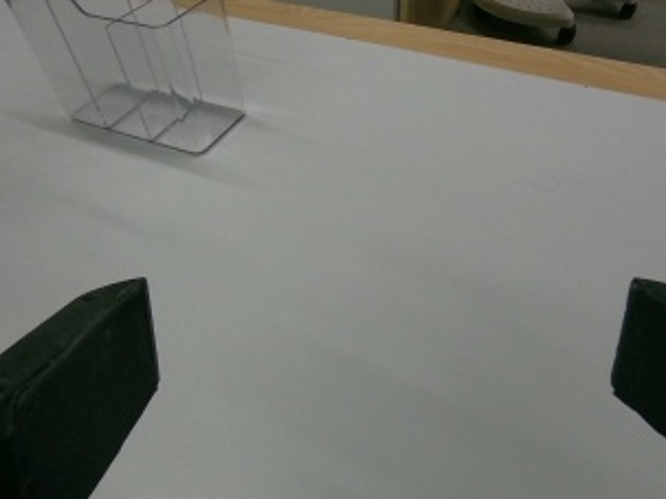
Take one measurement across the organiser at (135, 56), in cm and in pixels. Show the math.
Physical size ≈ 13.2 cm
Opposite edges: (47, 76), (236, 76)
Size in pixels = 236 - 47 = 189 px
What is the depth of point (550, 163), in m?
0.30
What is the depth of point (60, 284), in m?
0.25
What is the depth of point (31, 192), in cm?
30.2
